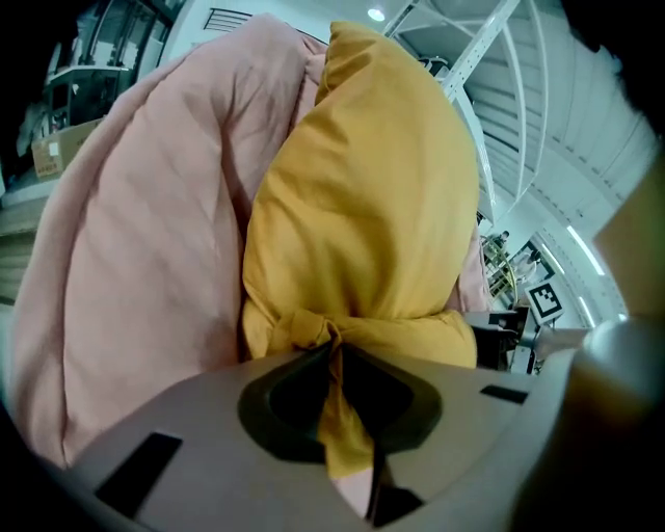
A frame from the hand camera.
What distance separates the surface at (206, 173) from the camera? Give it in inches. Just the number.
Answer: 3.3
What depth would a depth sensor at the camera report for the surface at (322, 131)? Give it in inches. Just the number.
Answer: 3.9
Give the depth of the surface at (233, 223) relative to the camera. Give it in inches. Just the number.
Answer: 4.6
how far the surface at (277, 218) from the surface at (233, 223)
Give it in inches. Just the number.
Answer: 1.7
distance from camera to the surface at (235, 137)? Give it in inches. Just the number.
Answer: 4.3
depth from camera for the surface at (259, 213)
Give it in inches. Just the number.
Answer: 4.6
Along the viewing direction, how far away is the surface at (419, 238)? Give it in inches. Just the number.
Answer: 5.1
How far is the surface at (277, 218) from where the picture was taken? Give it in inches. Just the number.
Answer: 4.4
